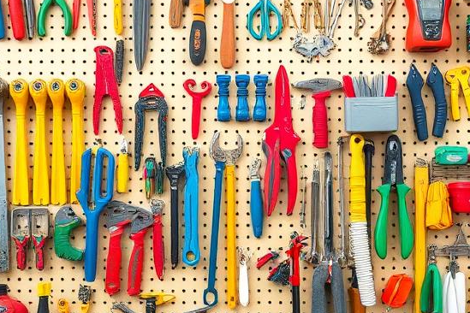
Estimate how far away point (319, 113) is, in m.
2.264
